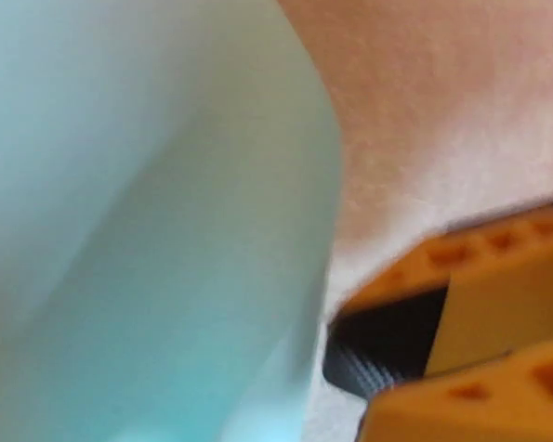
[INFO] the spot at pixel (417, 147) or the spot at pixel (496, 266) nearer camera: The spot at pixel (496, 266).
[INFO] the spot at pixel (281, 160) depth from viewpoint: 15.0 cm.
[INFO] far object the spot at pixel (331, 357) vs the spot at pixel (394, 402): The spot at pixel (331, 357).
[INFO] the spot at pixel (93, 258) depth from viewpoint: 11.2 cm.
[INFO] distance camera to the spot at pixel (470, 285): 11.3 cm.
